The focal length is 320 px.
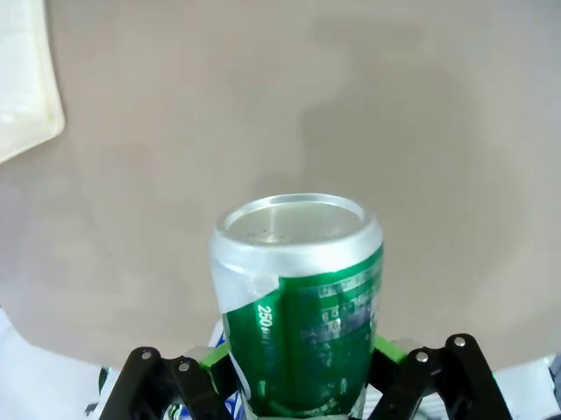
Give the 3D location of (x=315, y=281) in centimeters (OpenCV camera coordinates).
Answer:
(0.9, 1.6, 8.0)

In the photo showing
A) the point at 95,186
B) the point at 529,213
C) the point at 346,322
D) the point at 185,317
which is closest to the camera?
the point at 346,322

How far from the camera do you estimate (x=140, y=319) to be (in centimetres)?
36.9

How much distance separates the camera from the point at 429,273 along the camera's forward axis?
0.938ft

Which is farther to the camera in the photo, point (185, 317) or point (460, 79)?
point (185, 317)

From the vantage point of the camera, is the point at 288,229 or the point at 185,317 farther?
the point at 185,317

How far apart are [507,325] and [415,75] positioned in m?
0.309

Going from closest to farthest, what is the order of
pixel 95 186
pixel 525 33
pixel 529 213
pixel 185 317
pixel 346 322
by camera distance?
1. pixel 346 322
2. pixel 525 33
3. pixel 529 213
4. pixel 95 186
5. pixel 185 317

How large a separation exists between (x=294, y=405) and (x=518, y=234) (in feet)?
0.948

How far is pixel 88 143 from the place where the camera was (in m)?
0.276

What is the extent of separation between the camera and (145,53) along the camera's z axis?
9.23 inches

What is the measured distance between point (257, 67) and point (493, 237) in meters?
0.266

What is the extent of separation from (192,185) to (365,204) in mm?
155

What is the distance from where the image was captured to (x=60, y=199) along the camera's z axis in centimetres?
31.0

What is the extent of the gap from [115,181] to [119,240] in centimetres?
6.9

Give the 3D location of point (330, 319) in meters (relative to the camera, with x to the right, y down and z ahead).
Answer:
(0.014, 0.028, 0.083)

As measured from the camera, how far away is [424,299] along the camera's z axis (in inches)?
11.79

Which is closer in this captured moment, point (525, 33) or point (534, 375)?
point (525, 33)

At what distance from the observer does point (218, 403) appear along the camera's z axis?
0.084m

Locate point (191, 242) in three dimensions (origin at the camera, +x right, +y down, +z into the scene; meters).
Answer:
(-0.089, 0.024, 0.307)

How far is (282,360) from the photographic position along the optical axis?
0.286ft

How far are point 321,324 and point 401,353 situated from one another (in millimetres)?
41

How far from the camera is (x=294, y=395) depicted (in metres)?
0.090
